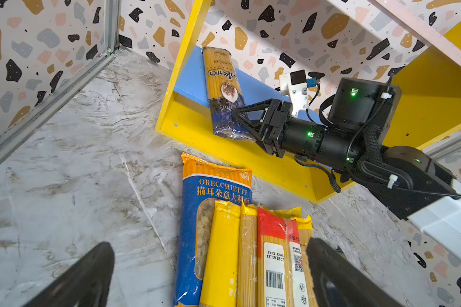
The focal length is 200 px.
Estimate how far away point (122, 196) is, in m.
0.370
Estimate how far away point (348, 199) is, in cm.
66.3
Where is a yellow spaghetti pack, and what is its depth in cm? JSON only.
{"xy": [225, 98], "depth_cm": 37.3}
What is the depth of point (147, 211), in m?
0.372
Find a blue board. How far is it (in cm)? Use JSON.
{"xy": [190, 87], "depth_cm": 41.0}
